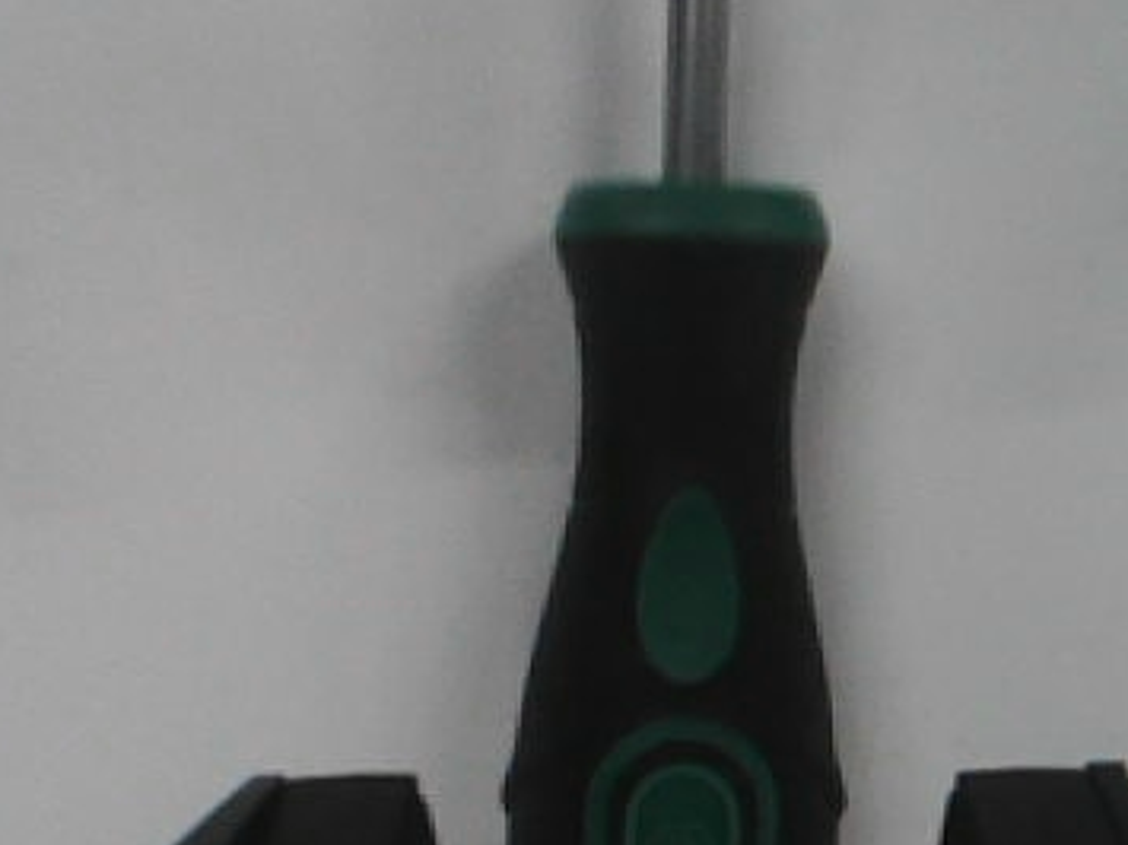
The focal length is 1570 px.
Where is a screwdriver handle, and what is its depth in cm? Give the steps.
Position in the image: (675, 786)
Edge pixels: (520, 744), (831, 750)
Size in pixels = √((831 - 520)² + (750 - 744)²) = 311 px
Actual size ≈ 3.0 cm
Depth = focal length · actual size / size in pixels = 1570 · 3.0 / 311 = 15.1 cm
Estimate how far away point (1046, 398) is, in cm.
17.7
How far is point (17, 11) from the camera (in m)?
0.164
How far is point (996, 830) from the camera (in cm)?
10.0
